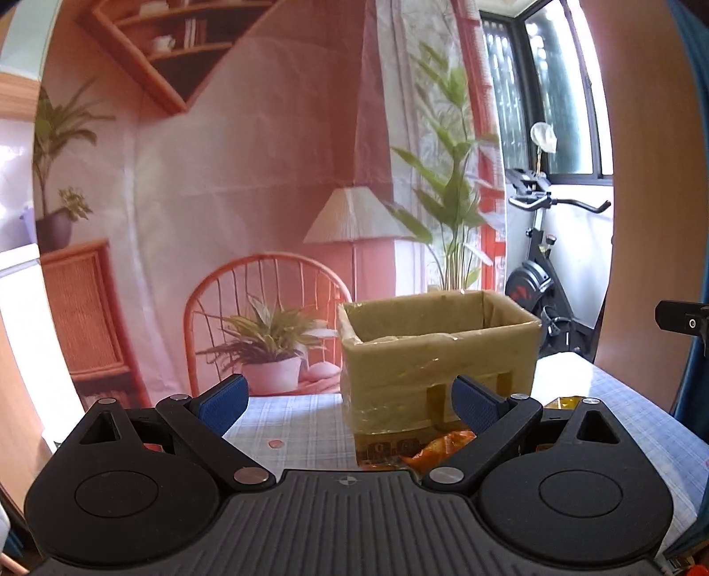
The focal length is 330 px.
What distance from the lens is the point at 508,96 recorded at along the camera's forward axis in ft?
5.755

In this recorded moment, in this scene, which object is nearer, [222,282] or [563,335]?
[222,282]

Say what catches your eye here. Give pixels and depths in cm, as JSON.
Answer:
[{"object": "orange packet", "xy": [435, 449], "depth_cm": 32.0}, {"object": "open taped cardboard box", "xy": [438, 354], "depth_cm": 41.1}, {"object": "checked tablecloth", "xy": [300, 424], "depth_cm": 59.1}]

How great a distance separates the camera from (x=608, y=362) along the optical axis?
25.85 inches

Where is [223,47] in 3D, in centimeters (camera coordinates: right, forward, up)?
(-28.0, 53.0, 55.6)

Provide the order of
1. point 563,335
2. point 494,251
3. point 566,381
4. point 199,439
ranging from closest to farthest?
point 199,439 < point 566,381 < point 494,251 < point 563,335

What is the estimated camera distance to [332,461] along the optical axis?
19.20 inches

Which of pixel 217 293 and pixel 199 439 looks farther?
pixel 217 293

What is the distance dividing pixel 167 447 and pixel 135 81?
30.81 inches

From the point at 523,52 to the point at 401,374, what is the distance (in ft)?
7.876

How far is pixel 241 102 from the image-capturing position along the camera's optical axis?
0.584 m

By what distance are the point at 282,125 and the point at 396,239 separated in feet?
1.244

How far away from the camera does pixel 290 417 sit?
613 mm

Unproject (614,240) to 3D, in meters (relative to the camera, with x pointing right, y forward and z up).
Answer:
(0.660, 0.614, 0.143)

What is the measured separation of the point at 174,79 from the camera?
0.518 metres

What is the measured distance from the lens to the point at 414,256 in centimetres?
81.2

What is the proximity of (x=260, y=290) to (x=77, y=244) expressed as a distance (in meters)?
0.445

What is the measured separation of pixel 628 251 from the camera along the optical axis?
0.569m
